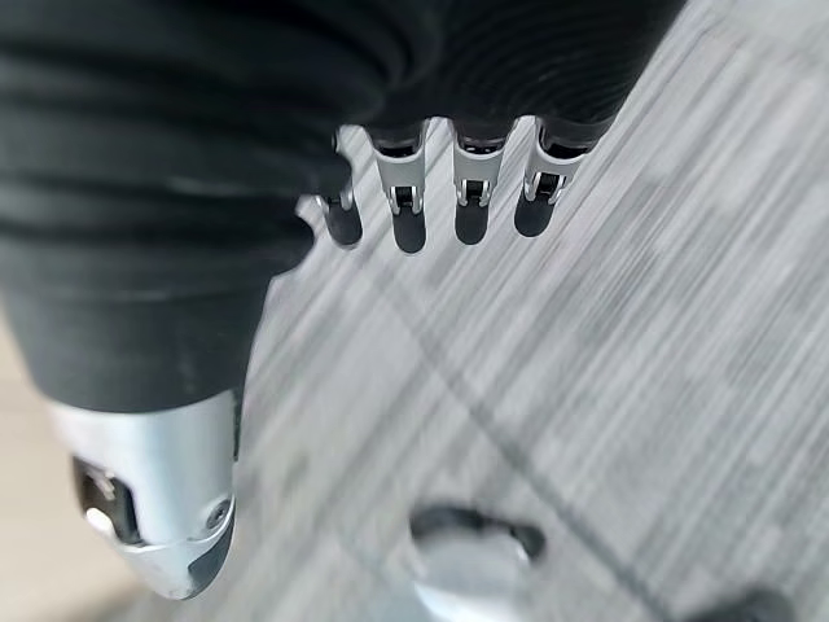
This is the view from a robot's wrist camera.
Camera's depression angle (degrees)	74
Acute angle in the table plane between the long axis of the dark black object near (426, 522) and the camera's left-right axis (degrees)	4
